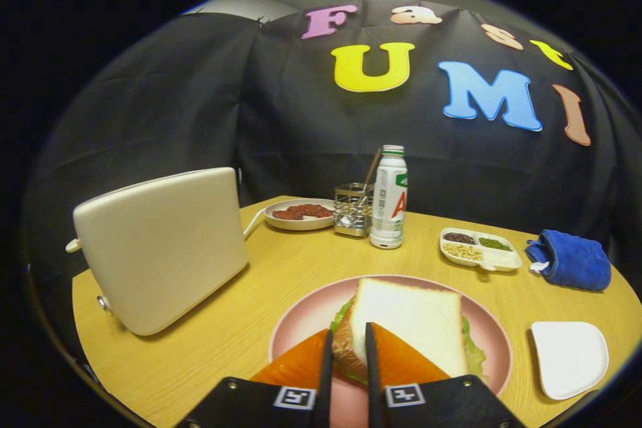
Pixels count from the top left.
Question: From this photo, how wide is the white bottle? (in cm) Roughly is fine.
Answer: I'd estimate 6 centimetres.

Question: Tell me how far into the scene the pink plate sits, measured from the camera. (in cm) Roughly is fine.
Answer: Roughly 20 centimetres from the viewpoint.

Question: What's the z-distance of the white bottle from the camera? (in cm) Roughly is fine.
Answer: Estimated at 36 centimetres.

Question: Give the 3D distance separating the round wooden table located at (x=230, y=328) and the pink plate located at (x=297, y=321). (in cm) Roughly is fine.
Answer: Somewhere around 8 centimetres.

